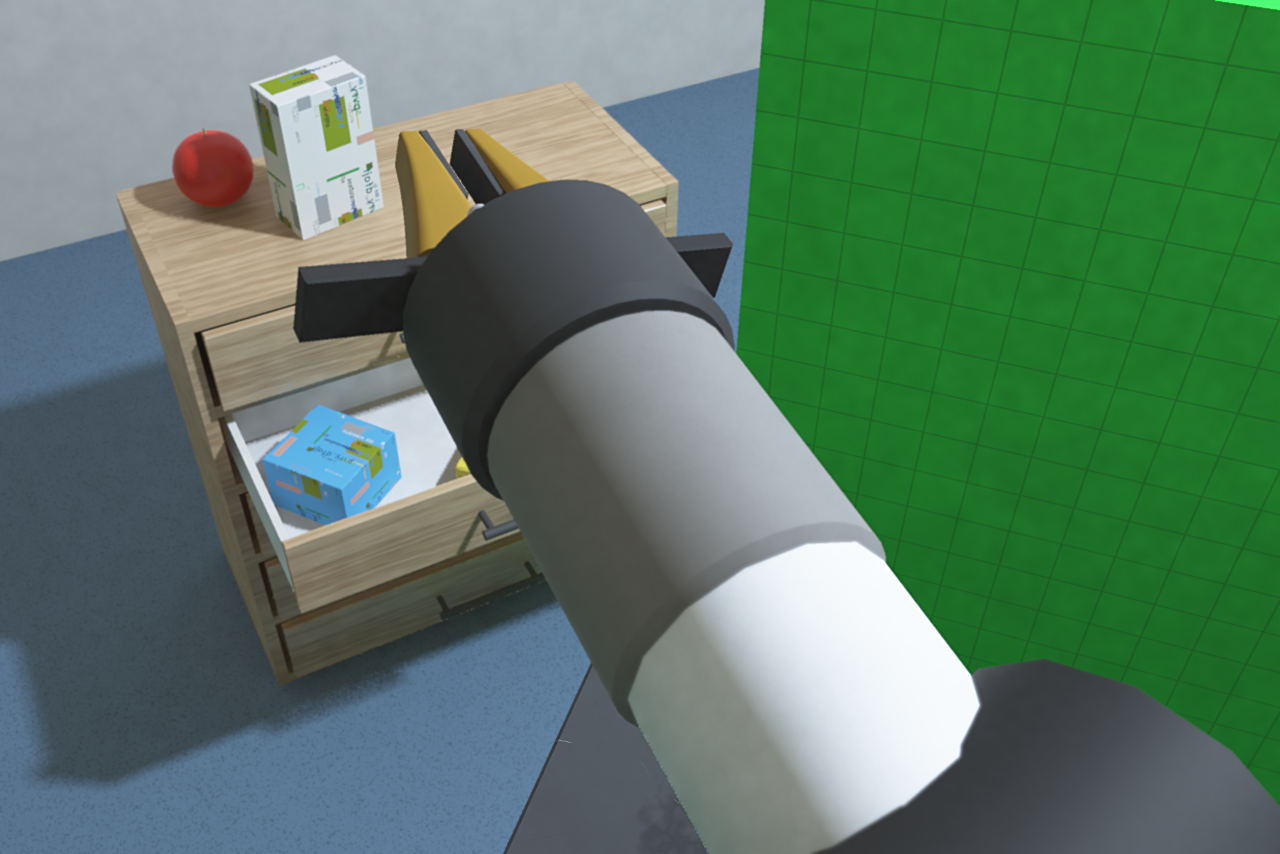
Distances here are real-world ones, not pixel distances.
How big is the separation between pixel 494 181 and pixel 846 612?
0.535 feet

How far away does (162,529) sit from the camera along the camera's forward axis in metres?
1.831

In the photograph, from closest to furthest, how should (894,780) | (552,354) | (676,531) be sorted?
1. (894,780)
2. (676,531)
3. (552,354)

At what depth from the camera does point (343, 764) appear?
1556 millimetres

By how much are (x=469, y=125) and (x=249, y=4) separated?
3.014ft

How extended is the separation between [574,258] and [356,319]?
2.19 inches

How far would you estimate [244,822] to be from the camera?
58.97 inches

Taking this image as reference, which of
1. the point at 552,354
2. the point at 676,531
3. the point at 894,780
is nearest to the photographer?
the point at 894,780

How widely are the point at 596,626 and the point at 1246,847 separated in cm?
10.8

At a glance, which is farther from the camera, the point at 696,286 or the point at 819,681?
the point at 696,286

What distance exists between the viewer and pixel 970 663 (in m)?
0.948

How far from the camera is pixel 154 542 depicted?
5.947 ft

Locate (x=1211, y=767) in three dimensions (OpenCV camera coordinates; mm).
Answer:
(83, 49, 189)

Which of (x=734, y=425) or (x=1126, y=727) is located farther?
(x=734, y=425)

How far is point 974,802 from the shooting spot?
0.187m

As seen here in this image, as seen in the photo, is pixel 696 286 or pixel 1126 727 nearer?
pixel 1126 727

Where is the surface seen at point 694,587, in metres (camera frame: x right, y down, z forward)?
(0.009, 0.027, 0.220)

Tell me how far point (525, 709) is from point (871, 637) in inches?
57.18

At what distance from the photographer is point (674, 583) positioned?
22.1 centimetres

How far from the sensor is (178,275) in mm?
1308

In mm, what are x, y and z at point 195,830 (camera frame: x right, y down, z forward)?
(-508, 461, 1490)

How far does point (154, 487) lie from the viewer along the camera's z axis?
6.205ft

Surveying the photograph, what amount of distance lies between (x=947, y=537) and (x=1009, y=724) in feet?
2.270
